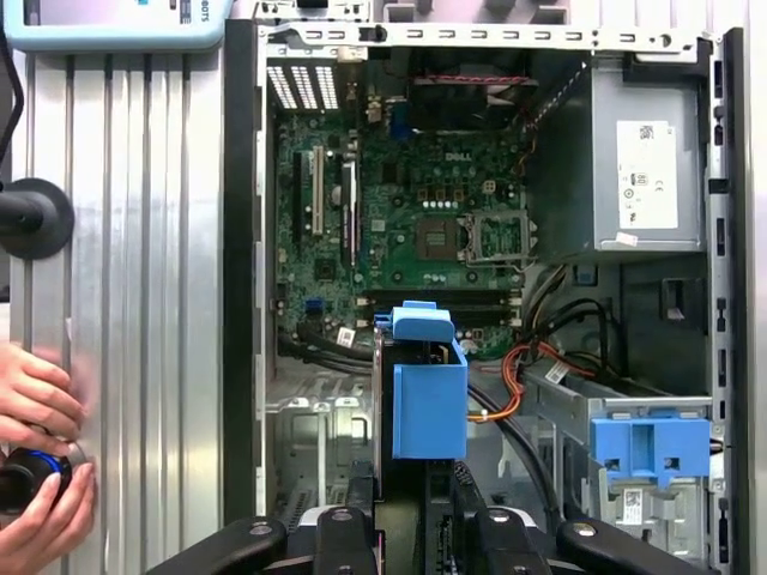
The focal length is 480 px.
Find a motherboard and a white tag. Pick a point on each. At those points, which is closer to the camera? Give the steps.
Motherboard: at (390, 221), depth ≈ 47.2 cm
White tag: at (648, 206), depth ≈ 33.7 cm
Comparison: 33.7 < 47.2
Closer: white tag
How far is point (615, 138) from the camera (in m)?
0.337
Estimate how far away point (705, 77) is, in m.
0.330
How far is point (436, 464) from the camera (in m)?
0.135
